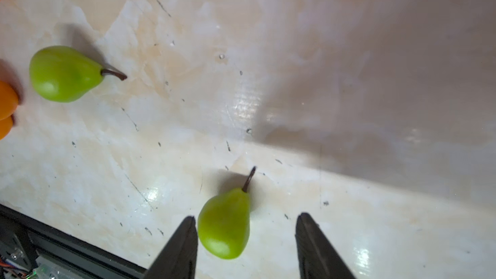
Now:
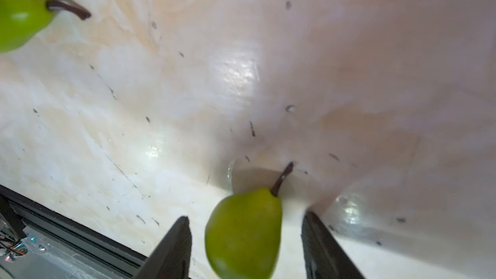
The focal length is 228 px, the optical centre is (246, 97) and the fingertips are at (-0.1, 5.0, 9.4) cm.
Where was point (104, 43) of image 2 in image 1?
[133, 94]
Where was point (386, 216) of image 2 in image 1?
[316, 201]
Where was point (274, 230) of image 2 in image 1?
[243, 214]
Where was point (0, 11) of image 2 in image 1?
[75, 78]
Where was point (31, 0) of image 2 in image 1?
[93, 70]
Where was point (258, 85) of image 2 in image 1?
[229, 117]
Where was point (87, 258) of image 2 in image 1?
out of view
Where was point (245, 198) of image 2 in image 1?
[225, 194]
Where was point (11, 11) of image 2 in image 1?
[81, 77]
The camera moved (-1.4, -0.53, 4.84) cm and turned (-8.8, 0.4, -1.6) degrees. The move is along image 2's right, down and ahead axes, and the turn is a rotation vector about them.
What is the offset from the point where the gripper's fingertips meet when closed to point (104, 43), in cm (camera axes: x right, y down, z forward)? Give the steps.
Match in image 1: (133, 94)
Lens distortion: small
With the camera's turn undone = (133, 94) rotated by (8.8, -0.4, 1.6) degrees = (130, 55)
Parallax in x = 130 - 104 = 26 px
Pixels from centre = 130 - 246 = -116 px
Depth = (focal length · move right - pixels from centre · move ahead) / parallax = (228 · (-1.4) - (-116) · 4.84) / 26 = (-319.2 - (-561.44)) / 26 = 242.24 / 26 = 9.3 cm
Right of the camera = (x - centre x) · depth / focal length = (104 - 246) · 9.3 / 228 = -5.8 cm
Down from the camera = (y - centre y) · depth / focal length = (43 - 97) · 9.3 / 228 = -2.2 cm
From the fingertips = (right, down, depth) - fingertips = (-5.8, -2.2, 9.3) - (-0.1, 5.0, 9.4) = (-5.7, -7.2, -0.1) cm
If I closed now, would that point be between the fingertips? no
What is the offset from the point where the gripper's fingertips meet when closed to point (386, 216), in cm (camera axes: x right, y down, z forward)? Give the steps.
Match in image 1: (316, 201)
Lens distortion: small
With the camera's turn undone = (316, 201) rotated by (8.8, -0.4, 1.6) degrees = (308, 163)
Parallax in x = 308 - 386 = -78 px
Pixels from centre = 308 - 246 = 62 px
Depth = (focal length · move right - pixels from centre · move ahead) / parallax = (228 · (-1.4) - 62 · 4.84) / (-78) = (-319.2 - 300.08) / (-78) = -619.28 / (-78) = 7.9 cm
Right of the camera ≈ 4.9 cm
Down from the camera ≈ 3.9 cm
From the fingertips = (right, down, depth) - fingertips = (4.9, 3.9, 7.9) - (-0.1, 5.0, 9.4) = (5.0, -1.1, -1.5) cm
If I closed now, would that point be between the fingertips? no
